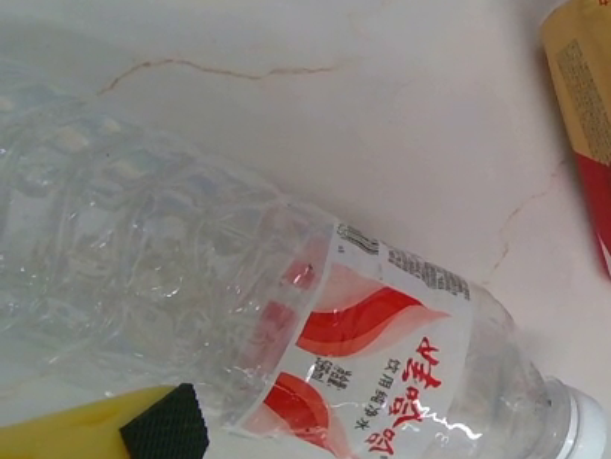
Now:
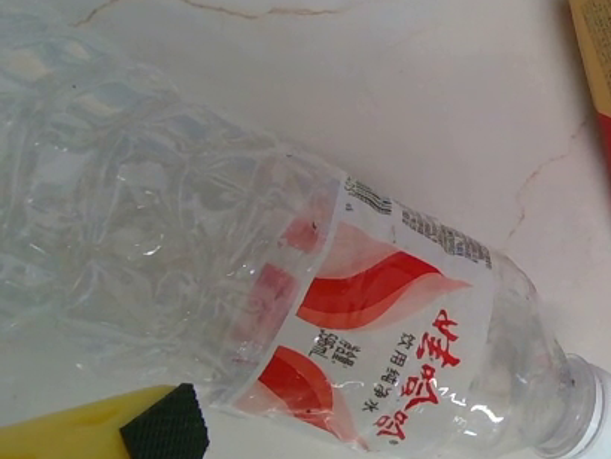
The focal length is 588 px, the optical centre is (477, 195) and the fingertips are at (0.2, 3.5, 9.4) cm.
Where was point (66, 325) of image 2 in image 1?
[99, 358]
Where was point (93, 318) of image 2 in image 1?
[122, 351]
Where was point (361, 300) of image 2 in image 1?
[352, 330]
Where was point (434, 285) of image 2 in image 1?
[417, 315]
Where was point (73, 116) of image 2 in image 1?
[107, 180]
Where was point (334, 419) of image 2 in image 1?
[330, 437]
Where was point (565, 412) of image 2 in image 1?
[543, 429]
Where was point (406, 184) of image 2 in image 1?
[398, 225]
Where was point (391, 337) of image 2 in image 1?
[379, 362]
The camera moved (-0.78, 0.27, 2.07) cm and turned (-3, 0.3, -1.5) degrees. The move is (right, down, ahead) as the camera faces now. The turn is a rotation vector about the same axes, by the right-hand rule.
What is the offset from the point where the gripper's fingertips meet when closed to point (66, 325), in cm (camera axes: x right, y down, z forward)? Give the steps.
Match in image 1: (99, 358)
Lens distortion: small
With the camera's turn undone = (99, 358) rotated by (3, -0.3, 1.5) degrees = (96, 316)
Shift in x = 96 − 66 = 30 px
Pixels from centre = 96 − 477 = -381 px
Depth = (focal length × move right − pixels from centre × move ahead) ÷ shift = (588 × (-0.78) − (-381) × 2.07) ÷ 30 = (-458.64 − (-788.67)) ÷ 30 = 330.03 ÷ 30 = 11.0 cm
Right of the camera = (x − centre x) × depth ÷ focal length = (66 − 477) × 11.0 ÷ 588 = -7.7 cm
Down from the camera = (y − centre y) × depth ÷ focal length = (325 − 195) × 11.0 ÷ 588 = 2.4 cm
From the fingertips = (right, down, depth) − fingertips = (-7.7, 2.4, 11.0) − (0.2, 3.5, 9.4) = (-7.9, -1.1, 1.6) cm
Between the fingers? no
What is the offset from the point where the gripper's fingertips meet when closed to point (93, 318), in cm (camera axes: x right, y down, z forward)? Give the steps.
Match in image 1: (122, 351)
Lens distortion: small
With the camera's turn undone = (122, 351) rotated by (3, -0.3, 1.5) degrees = (119, 310)
Shift in x = 119 − 93 = 26 px
Pixels from centre = 119 − 477 = -358 px
Depth = (focal length × move right − pixels from centre × move ahead) ÷ shift = (588 × (-0.78) − (-358) × 2.07) ÷ 26 = (-458.64 − (-741.06)) ÷ 26 = 282.42 ÷ 26 = 10.9 cm
Right of the camera ≈ -7.3 cm
Down from the camera ≈ 2.3 cm
From the fingertips = (right, down, depth) − fingertips = (-7.3, 2.3, 10.9) − (0.2, 3.5, 9.4) = (-7.5, -1.2, 1.5) cm
Between the fingers? no
